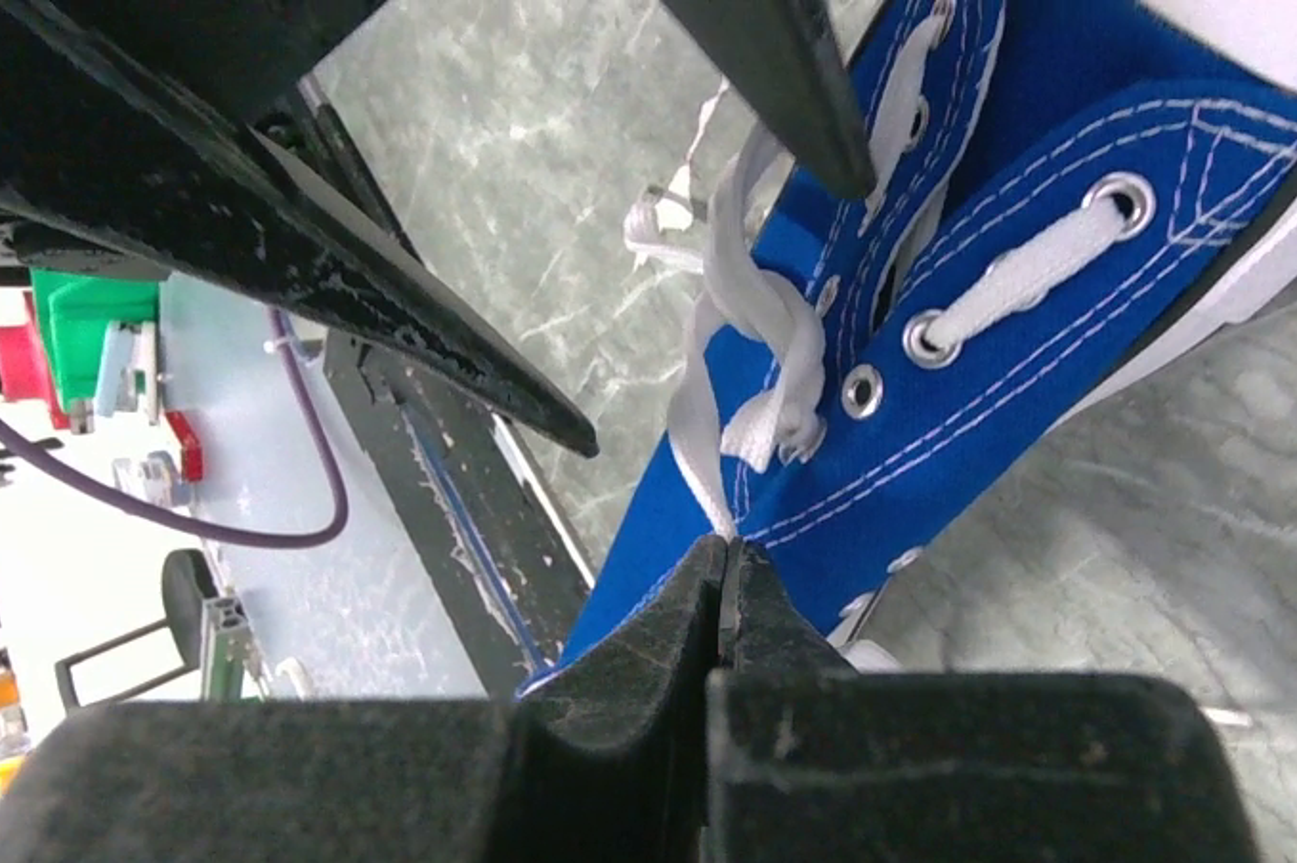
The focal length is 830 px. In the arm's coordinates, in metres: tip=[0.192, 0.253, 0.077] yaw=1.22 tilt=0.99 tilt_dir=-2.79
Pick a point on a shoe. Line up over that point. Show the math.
Shoe: pixel (1135, 151)
Where the gripper would land: (946, 494)
Error right in the picture ≈ 0.058 m
Error up in the picture ≈ 0.066 m
Picture right, in the arm's axes = (cos(yaw), sin(yaw)) = (cos(1.22), sin(1.22)) = (0.344, 0.939)
Picture up, in the arm's axes = (-sin(yaw), cos(yaw)) = (-0.939, 0.344)
Move = error right * picture right + error up * picture up = 0.058 * (0.344, 0.939) + 0.066 * (-0.939, 0.344) = (-0.042, 0.077) m
Goal = tip + move = (0.192, 0.253) + (-0.042, 0.077) = (0.150, 0.330) m
Distance to move = sqrt((-0.042)^2 + 0.077^2) = 0.088 m
Lined up to begin with (within 0.02 m)? 0.088 >= 0.02, so no
